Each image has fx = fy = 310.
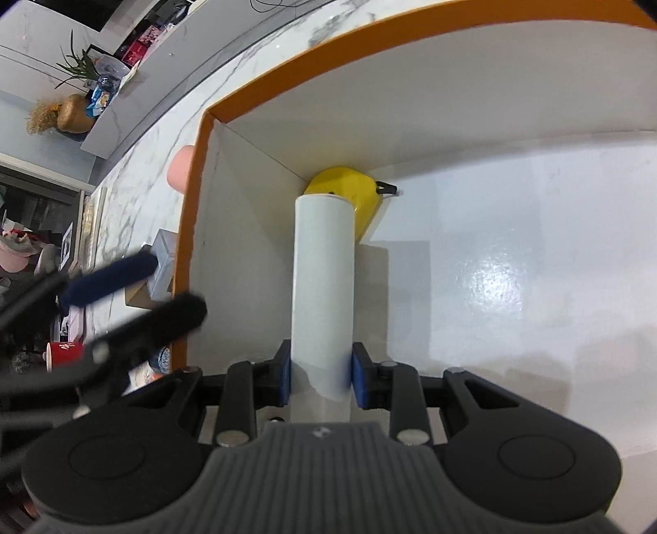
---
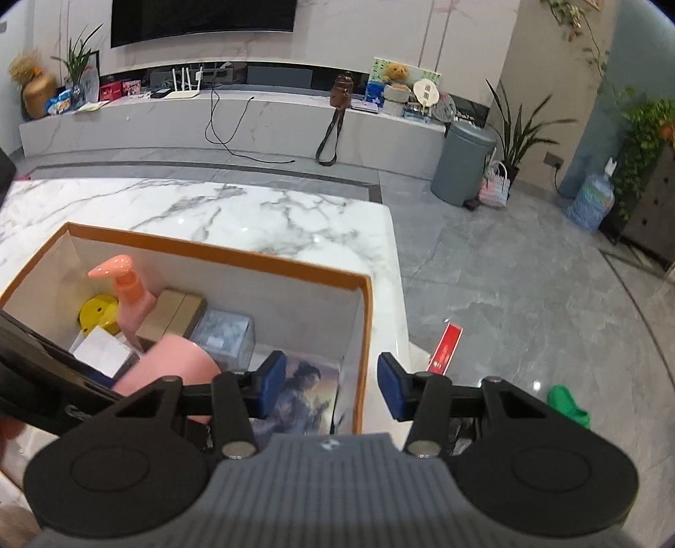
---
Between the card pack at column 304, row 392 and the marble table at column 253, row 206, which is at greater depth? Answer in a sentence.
Between the card pack at column 304, row 392 and the marble table at column 253, row 206, the one lying at greater depth is the marble table.

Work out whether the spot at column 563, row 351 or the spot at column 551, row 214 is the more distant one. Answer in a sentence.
Given the spot at column 563, row 351 and the spot at column 551, row 214, the farther one from the lens is the spot at column 551, row 214.

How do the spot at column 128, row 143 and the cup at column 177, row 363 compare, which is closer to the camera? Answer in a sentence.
Between the spot at column 128, row 143 and the cup at column 177, row 363, the lens is nearest to the cup at column 177, row 363.

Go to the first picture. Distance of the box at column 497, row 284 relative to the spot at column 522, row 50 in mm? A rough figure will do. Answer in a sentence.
Taking depth into account, the spot at column 522, row 50 and the box at column 497, row 284 are 129 mm apart.

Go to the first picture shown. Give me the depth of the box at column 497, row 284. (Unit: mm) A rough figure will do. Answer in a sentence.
The depth of the box at column 497, row 284 is 160 mm.

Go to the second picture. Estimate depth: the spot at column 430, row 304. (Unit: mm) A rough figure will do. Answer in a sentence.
Along the camera's viewing axis, the spot at column 430, row 304 is 961 mm out.

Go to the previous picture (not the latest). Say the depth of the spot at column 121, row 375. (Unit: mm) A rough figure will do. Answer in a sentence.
Looking through the camera, the spot at column 121, row 375 is about 95 mm away.

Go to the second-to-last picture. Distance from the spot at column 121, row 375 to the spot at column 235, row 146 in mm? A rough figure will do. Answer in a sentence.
In the real scene, the spot at column 235, row 146 and the spot at column 121, row 375 are separated by 140 mm, point to point.

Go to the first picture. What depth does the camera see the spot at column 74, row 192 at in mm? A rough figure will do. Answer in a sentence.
The spot at column 74, row 192 appears at a camera distance of 1940 mm.

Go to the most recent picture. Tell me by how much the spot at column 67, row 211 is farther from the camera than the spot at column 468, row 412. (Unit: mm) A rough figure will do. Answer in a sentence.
The distance from the camera to the spot at column 67, row 211 exceeds that to the spot at column 468, row 412 by 330 mm.

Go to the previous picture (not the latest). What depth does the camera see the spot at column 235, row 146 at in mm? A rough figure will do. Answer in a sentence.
The z-distance from the camera to the spot at column 235, row 146 is 169 mm.

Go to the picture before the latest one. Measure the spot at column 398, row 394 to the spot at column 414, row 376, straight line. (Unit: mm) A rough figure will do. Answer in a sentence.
The 3D distance between the spot at column 398, row 394 and the spot at column 414, row 376 comes to 13 mm.

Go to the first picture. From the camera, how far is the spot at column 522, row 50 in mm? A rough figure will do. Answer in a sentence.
The camera is separated from the spot at column 522, row 50 by 89 mm.

